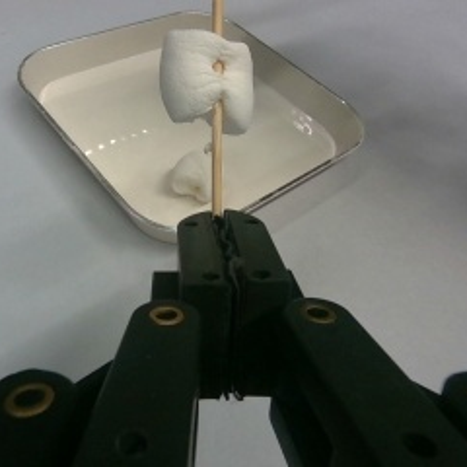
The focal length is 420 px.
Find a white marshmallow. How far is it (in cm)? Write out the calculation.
Position in the image: (195, 86)
Opposite edges: (160, 81), (251, 81)
Span in the image = 251 - 160 = 91 px
Actual span ≈ 2.9 cm
Depth = focal length * actual span / span in the image = 420 * 2.9 / 91 = 13.4 cm
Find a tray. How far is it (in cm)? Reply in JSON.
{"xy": [90, 78], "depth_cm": 25.3}
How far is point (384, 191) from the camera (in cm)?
23.0
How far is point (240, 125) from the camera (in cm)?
14.0
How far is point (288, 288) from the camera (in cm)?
7.9
